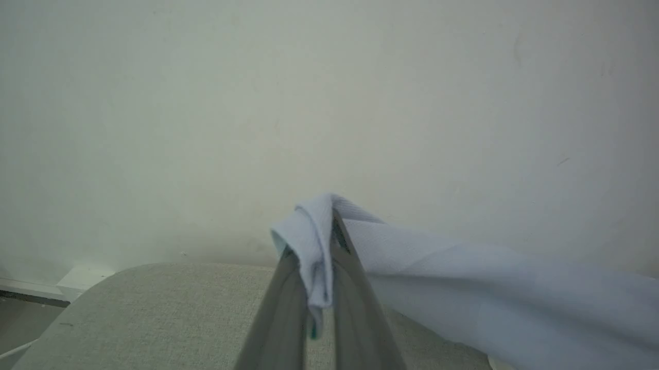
Q: What distance separates the pale wall at column 257, row 103 from the camera? Give it in inches.
A: 11.6
Q: What distance separates the spot at pixel column 162, row 324 from the camera? Give it in inches.
A: 8.8
Q: What distance separates the spot at pixel column 148, row 35 from the camera? Give it in inches.
A: 10.5
Q: What distance separates the spot at pixel column 117, row 199 from the camera? Give it in inches.
A: 16.5
Q: What distance separates the spot at pixel column 394, row 218 from the camera? Give it in inches.
A: 14.5
Q: What distance separates the spot at pixel column 240, row 63 from the camera? Give it in inches.
A: 10.7
Q: Q: distance between the spot at pixel column 190, row 32 and the pale wall at column 257, row 103? Give it in inches.
A: 3.8
Q: What depth would a depth sensor at the camera report for the spot at pixel column 190, row 32? Give it in inches.
A: 10.2
